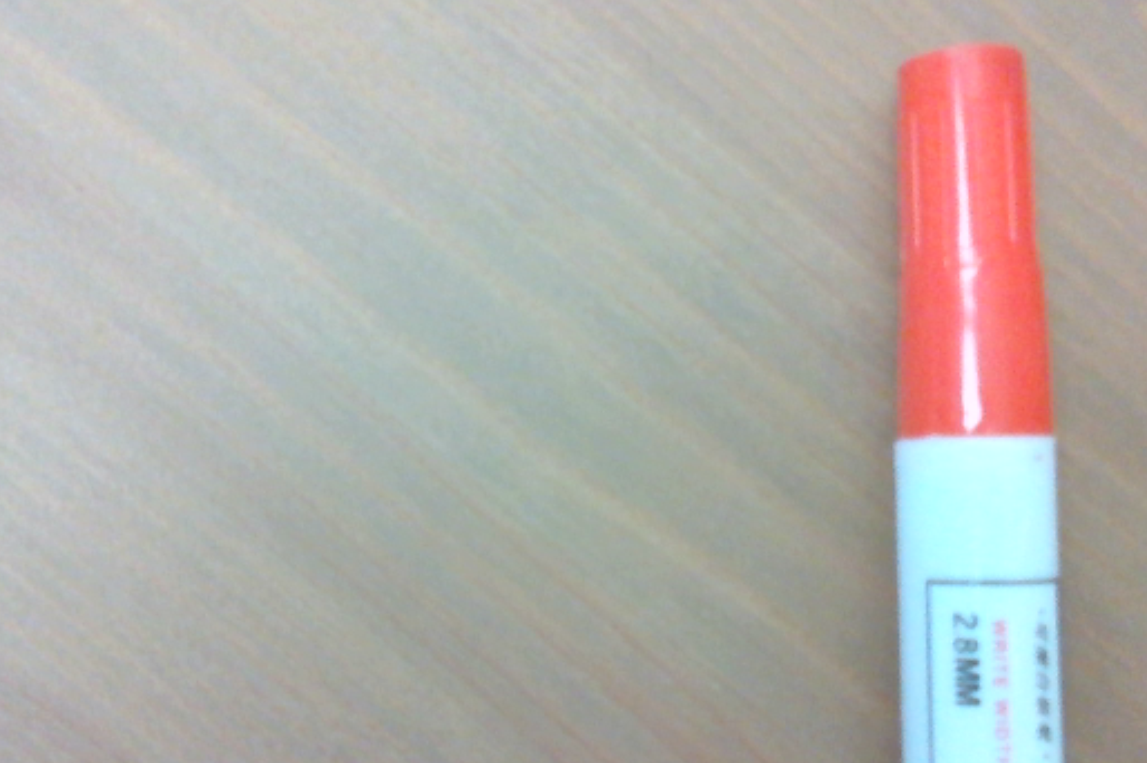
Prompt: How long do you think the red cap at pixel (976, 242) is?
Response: ~41 millimeters

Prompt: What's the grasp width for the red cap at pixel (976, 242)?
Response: ~14 millimeters

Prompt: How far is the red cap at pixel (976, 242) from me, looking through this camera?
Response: ~143 millimeters

